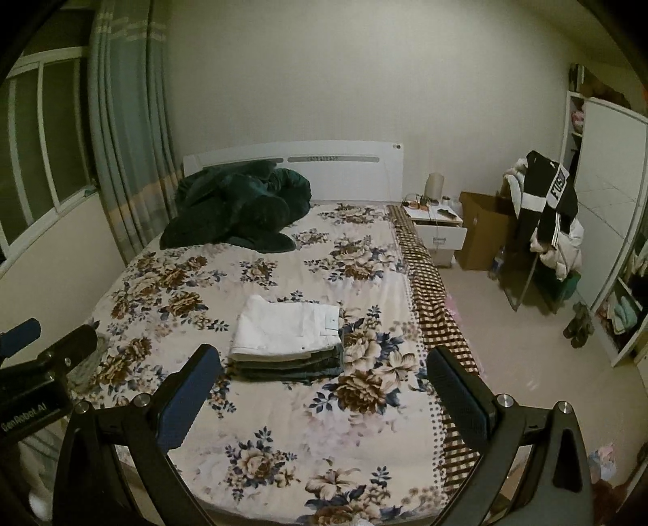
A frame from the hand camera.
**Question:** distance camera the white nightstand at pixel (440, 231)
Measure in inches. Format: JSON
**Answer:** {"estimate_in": 70.5}

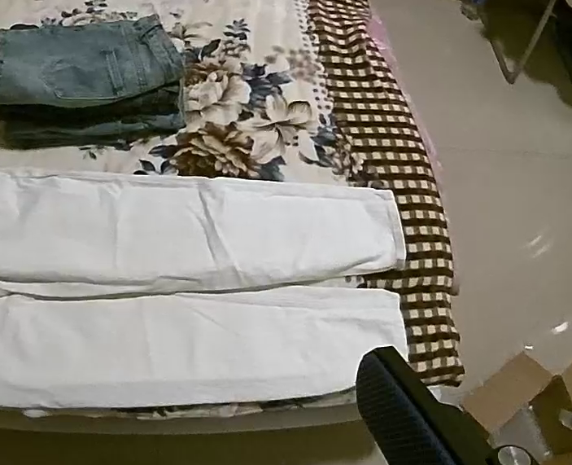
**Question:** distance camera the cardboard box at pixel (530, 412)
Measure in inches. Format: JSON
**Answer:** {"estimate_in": 54.7}

